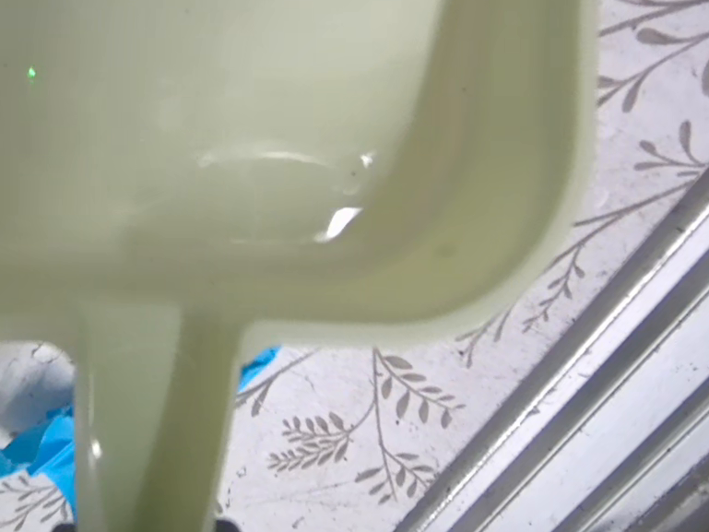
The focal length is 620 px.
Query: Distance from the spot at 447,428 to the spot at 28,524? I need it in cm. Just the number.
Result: 12.9
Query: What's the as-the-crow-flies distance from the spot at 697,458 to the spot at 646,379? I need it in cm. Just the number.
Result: 3.7
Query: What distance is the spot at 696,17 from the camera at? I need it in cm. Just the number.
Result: 16.3
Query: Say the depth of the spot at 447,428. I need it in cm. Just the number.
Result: 20.4
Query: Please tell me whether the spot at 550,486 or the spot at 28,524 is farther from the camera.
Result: spot at 550,486
